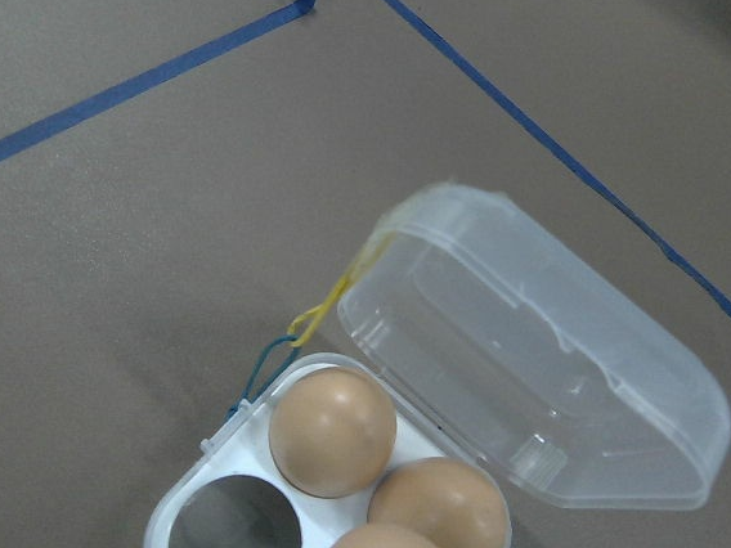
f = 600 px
What depth does the camera see the spot at pixel <223, 351> at?
[1] 463 mm
[2] 250 mm
[3] 857 mm
Answer: [2] 250 mm
is the spot at pixel <164, 71> more distant from the lens than the spot at pixel <77, 493>
[1] Yes
[2] No
Answer: [1] Yes
I'd like to know how much farther the spot at pixel <654, 248> is than the spot at pixel <460, 327> from where the camera is.
[1] 750 mm
[2] 129 mm
[3] 417 mm
[4] 232 mm
Answer: [2] 129 mm
Which has the lower depth value, the spot at pixel <35, 170> or the spot at pixel <716, 122>?
[1] the spot at pixel <35, 170>
[2] the spot at pixel <716, 122>
Answer: [1] the spot at pixel <35, 170>
Not the pixel distance, the real one: how far is the spot at pixel <654, 248> from the spot at pixel <164, 71>?
[1] 292 mm
[2] 496 mm
Answer: [1] 292 mm
